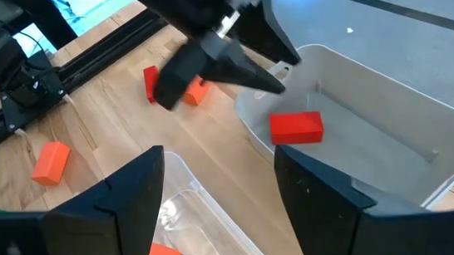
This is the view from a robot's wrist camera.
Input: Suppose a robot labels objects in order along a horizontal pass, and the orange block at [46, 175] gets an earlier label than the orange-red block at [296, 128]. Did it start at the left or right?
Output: Left
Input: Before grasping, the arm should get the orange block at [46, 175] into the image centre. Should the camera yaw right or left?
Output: Left
